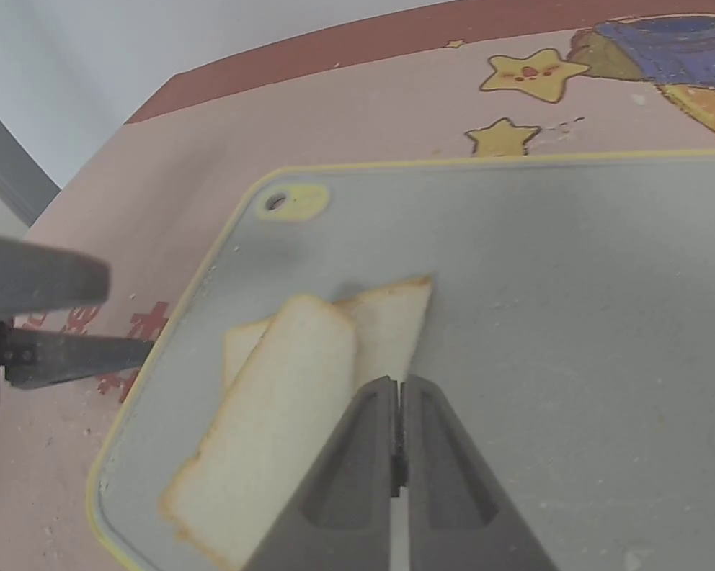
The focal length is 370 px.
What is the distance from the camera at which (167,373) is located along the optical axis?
0.513 ft

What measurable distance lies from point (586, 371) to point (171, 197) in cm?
25.7

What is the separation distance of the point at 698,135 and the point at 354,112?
0.624 feet

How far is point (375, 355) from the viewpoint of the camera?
0.117 meters

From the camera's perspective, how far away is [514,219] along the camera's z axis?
0.430ft

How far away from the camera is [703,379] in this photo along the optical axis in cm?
7.9

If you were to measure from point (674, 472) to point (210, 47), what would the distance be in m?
0.549

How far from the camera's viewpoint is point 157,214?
0.788 ft

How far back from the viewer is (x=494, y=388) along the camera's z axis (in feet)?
0.346

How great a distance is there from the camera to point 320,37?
0.323 m

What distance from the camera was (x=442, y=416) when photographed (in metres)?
0.080

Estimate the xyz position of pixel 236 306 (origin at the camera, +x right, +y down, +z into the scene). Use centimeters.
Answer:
(-5.2, 1.0, 16.1)

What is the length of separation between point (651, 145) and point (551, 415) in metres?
0.120

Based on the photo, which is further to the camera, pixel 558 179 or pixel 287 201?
pixel 287 201

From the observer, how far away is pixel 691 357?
0.274 ft

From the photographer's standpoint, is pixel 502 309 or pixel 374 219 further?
pixel 374 219

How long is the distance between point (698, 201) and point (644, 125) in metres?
0.051

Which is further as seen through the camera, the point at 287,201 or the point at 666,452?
the point at 287,201

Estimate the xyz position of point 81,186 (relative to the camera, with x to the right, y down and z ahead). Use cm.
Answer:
(-29.7, -9.0, 34.7)

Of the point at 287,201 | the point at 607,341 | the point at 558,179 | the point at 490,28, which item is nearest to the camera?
the point at 607,341

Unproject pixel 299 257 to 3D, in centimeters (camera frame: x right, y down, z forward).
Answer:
(-2.5, -1.2, 16.3)

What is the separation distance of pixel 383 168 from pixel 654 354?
0.445ft

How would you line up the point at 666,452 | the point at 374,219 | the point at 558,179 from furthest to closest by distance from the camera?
the point at 374,219 > the point at 558,179 > the point at 666,452
